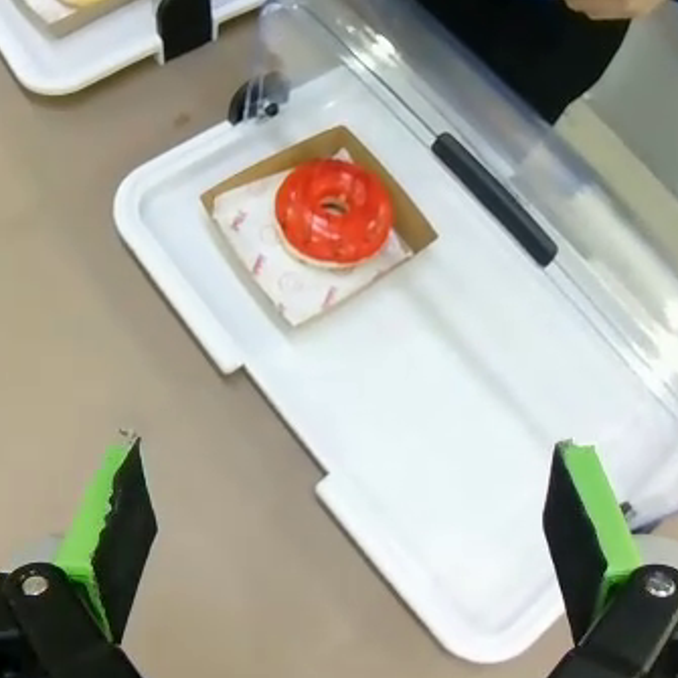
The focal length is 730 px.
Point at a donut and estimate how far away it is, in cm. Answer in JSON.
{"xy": [334, 211], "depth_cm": 58.2}
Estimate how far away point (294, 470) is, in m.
0.501
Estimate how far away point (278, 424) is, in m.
0.515
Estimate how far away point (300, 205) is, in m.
0.558
